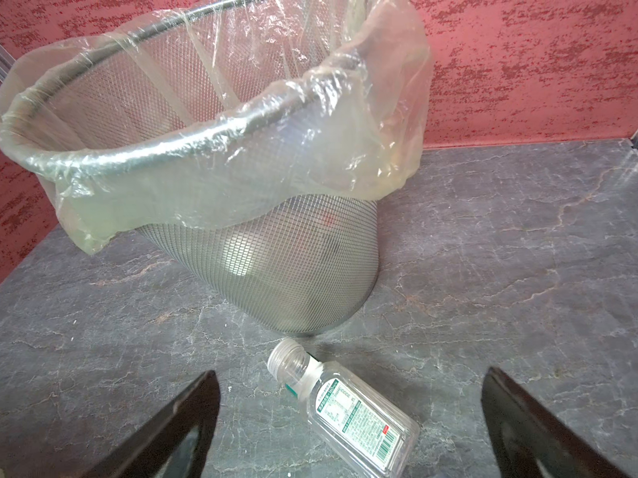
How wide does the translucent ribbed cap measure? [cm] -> 4.1 cm.
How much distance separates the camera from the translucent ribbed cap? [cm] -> 28.6 cm.
